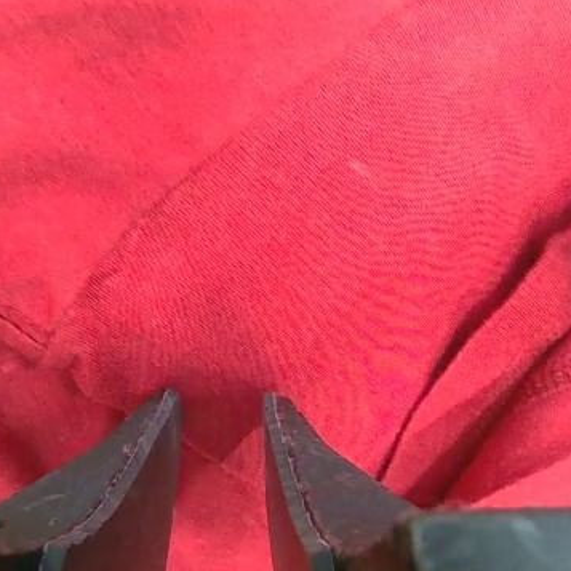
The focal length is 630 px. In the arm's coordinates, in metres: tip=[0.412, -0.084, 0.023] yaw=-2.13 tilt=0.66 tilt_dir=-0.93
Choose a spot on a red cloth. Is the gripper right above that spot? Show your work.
Red cloth: at (423, 191)
Where the gripper would land: (219, 405)
Gap right in the image ≈ 0.052 m
Gap up in the image ≈ 0.049 m
Image right, in the arm's axes = (cos(yaw), sin(yaw)) = (cos(-2.13), sin(-2.13)) = (-0.531, -0.848)
Image up, in the arm's axes = (-sin(yaw), cos(yaw)) = (0.848, -0.531)
Move = gap right × image right + gap up × image up = 0.052 × (-0.531, -0.848) + 0.049 × (0.848, -0.531) = (0.014, -0.070) m
Goal = tip + move = (0.412, -0.084) + (0.014, -0.070) = (0.426, -0.154) m
Length of the move = √(0.014² + (-0.070)²) = 0.071 m
Lined up (within 0.02 m)? 0.071 ≥ 0.02, so no
